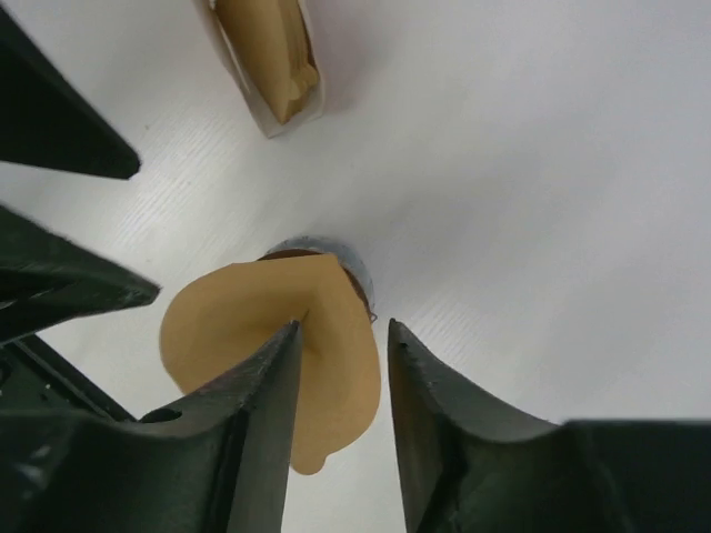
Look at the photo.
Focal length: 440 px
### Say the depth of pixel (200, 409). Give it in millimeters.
approx. 75 mm

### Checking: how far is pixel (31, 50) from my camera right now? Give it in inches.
approx. 5.3 in

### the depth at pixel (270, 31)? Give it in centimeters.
approx. 31.1 cm

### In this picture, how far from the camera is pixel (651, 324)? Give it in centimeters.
approx. 39.1 cm

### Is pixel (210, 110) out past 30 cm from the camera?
yep

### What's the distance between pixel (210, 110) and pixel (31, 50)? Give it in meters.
approx. 0.261 m

